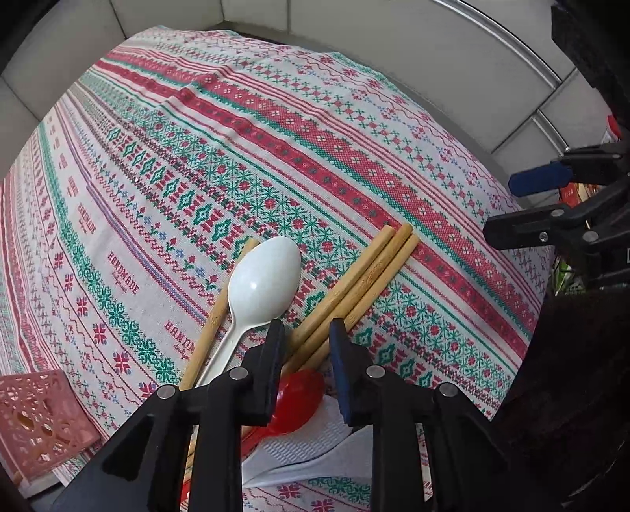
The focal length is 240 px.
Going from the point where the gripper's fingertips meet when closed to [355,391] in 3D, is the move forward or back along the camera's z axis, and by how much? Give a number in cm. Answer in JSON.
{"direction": "back", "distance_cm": 5.8}

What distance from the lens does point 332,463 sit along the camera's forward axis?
0.117 metres

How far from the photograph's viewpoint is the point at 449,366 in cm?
13.6

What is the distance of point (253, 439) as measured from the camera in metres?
0.116

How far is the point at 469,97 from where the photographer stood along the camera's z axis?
1.232 ft

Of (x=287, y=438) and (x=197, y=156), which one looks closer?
(x=287, y=438)

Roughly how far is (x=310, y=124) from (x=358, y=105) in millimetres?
51

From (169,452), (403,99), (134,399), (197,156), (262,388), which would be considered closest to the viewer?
(169,452)

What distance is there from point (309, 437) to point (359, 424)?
0.079 metres

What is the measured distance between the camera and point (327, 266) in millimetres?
143

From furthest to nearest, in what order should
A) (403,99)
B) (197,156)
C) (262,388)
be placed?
1. (403,99)
2. (197,156)
3. (262,388)

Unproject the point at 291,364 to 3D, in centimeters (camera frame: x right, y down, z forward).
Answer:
(-0.9, 5.4, 12.6)

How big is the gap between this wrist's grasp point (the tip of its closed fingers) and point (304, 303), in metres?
0.015

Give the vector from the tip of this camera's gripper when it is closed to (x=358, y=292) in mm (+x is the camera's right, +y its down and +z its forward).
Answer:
(30, -19, 8)

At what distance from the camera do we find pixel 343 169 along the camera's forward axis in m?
0.156

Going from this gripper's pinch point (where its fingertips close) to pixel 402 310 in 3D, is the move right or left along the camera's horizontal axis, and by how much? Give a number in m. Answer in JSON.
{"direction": "right", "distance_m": 0.059}

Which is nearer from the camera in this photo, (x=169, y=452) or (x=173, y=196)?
(x=169, y=452)

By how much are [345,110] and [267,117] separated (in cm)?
6.5

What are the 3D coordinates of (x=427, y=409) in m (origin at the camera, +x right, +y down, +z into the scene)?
(0.038, 0.046, 0.061)

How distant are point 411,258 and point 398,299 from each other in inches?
1.13

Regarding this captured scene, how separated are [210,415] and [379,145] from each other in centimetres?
19.1

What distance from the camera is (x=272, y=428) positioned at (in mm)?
106

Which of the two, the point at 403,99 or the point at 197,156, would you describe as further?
the point at 403,99

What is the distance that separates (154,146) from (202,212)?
85 mm

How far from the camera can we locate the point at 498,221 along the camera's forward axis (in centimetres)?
9.5

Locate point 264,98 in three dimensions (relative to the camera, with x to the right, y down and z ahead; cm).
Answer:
(-3.7, -14.0, 16.6)

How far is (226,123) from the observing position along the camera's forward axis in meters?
0.158
